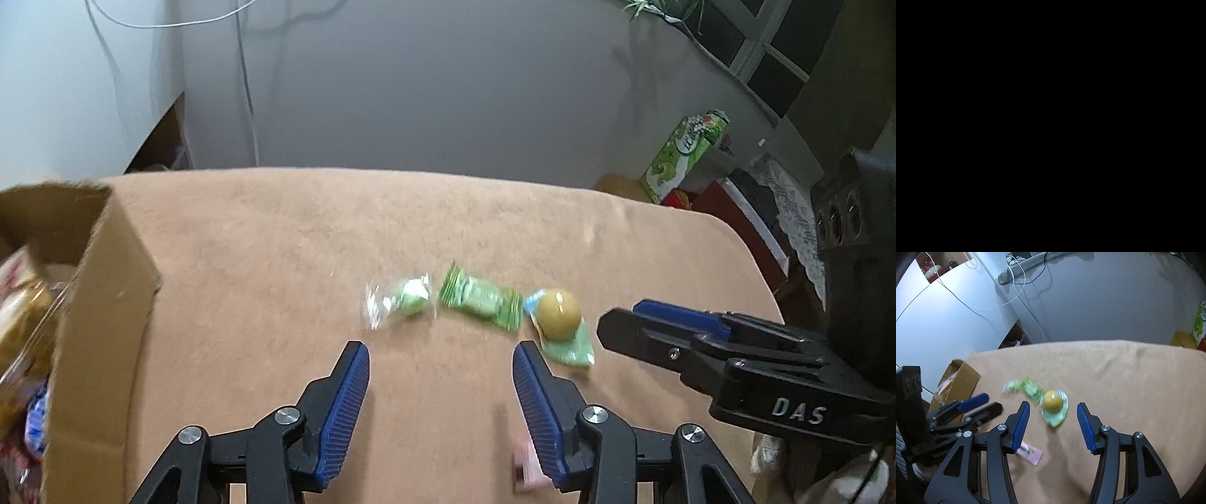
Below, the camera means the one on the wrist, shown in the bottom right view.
Q1. please estimate depth for the green wrapper at pixel (1054, 419)
a: 14.5 cm b: 10.3 cm
A1. a

Q2. Which is farther from the spot the photo was taken from, the pink packet at pixel (1030, 452) or the cardboard box at pixel (959, 382)?
a: the pink packet b: the cardboard box
A2. b

Q3. Estimate the distance from the camera to the point at (1037, 326).
a: 70.1 cm b: 35.7 cm c: 137.9 cm
A3. a

